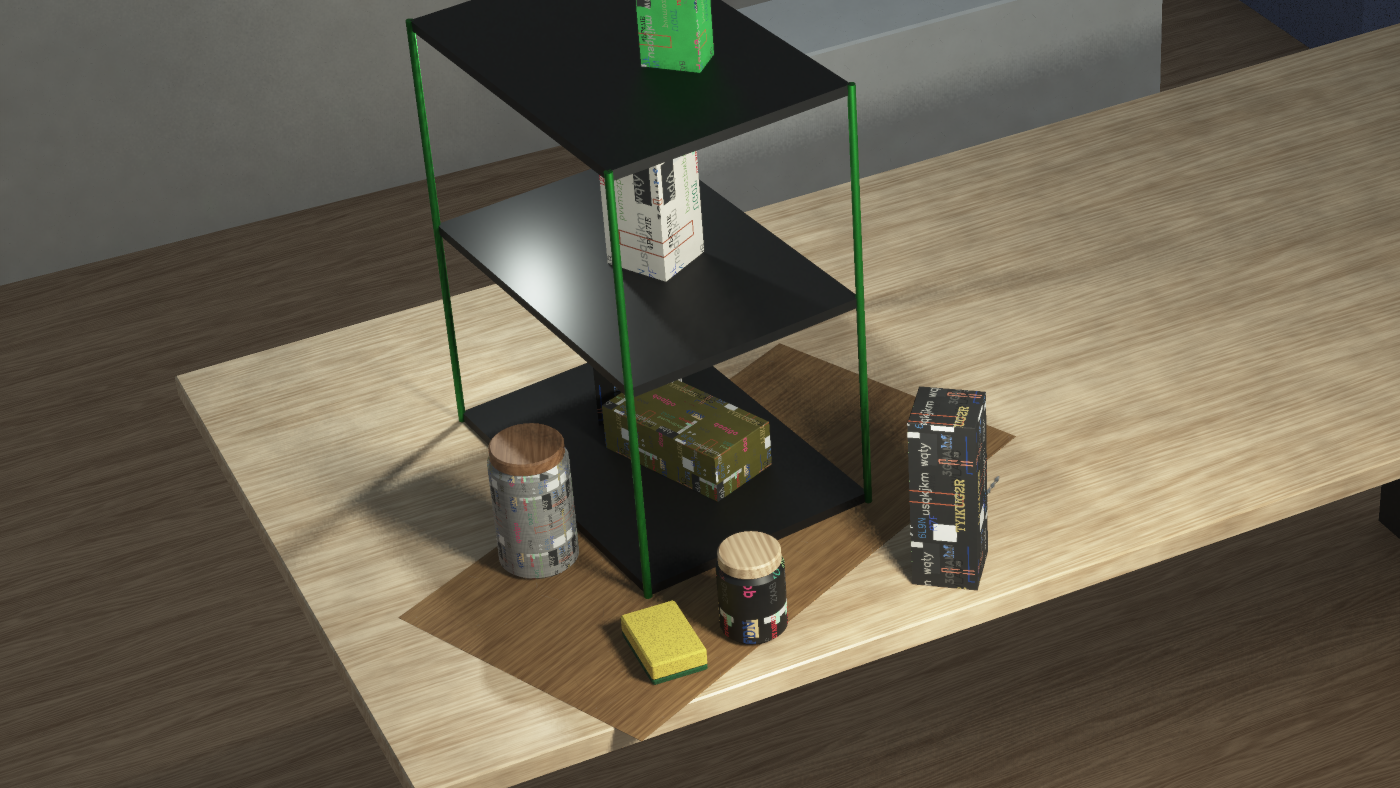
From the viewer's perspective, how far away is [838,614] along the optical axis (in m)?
2.97

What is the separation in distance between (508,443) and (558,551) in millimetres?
126

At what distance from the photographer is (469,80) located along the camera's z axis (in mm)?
5446

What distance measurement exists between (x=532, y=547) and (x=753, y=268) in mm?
367

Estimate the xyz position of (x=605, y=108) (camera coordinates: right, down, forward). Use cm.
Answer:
(-9.1, -27.6, 284.2)

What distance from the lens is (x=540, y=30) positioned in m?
2.99

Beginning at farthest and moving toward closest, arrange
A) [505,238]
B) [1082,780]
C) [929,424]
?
[1082,780]
[505,238]
[929,424]

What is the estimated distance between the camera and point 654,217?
299.7 centimetres

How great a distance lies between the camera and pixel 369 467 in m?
3.24

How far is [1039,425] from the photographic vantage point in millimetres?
3224

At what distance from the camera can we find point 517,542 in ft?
9.91

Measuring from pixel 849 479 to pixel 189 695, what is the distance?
58.94 inches

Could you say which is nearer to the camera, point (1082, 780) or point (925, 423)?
point (925, 423)

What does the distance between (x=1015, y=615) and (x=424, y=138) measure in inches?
60.93

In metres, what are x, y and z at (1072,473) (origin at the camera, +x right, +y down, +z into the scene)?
(0.398, 0.085, 3.146)

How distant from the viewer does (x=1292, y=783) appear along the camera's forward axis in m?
3.98

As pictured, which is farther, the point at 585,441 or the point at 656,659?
the point at 585,441

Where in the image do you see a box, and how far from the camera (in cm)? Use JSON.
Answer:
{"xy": [691, 438], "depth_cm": 312.5}
